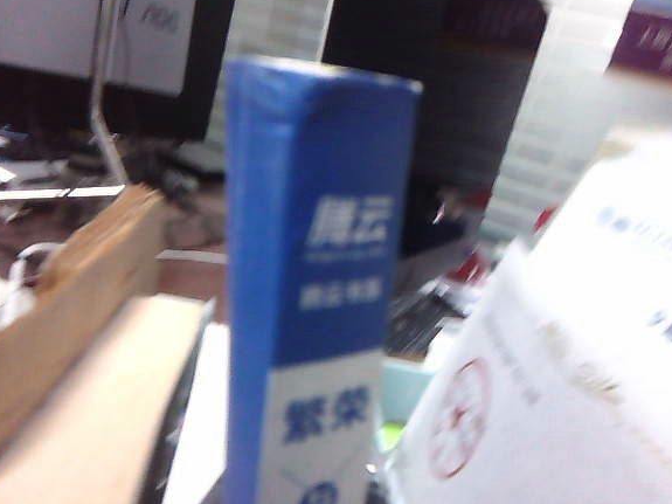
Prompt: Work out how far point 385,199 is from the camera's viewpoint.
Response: ~0.060 m.

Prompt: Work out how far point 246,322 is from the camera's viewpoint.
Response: ~0.062 m.

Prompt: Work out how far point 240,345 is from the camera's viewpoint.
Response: ~0.063 m.

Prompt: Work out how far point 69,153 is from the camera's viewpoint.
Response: ~0.840 m.

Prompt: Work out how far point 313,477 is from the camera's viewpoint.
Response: ~0.069 m.

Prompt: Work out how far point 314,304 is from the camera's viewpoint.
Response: ~0.061 m.

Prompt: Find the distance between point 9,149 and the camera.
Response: ~0.866 m.

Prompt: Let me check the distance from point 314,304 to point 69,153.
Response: ~0.895 m.

